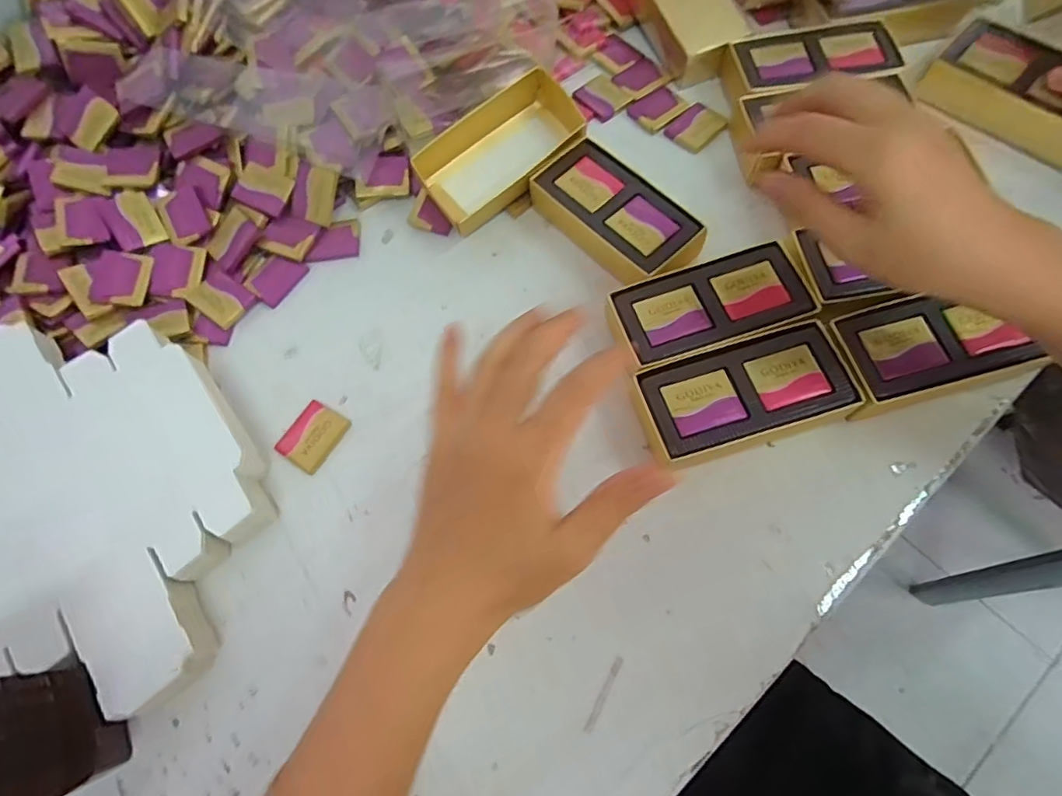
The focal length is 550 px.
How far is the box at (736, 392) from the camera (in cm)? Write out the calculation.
Opposite edges: (643, 428), (846, 365)
True span ≈ 12.4 cm
Span in the image = √((846 - 643)² + (428 - 365)²) = 213 px
Distance from the camera = focal length × true span / span in the image = 550 × 12.4 / 213 = 32.0 cm
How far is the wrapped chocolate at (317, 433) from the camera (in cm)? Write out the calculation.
Opposite edges: (333, 409), (292, 464)
True span ≈ 4.4 cm
Span in the image = √((333 - 292)² + (464 - 409)²) = 69 px
Distance from the camera = focal length × true span / span in the image = 550 × 4.4 / 69 = 35.1 cm
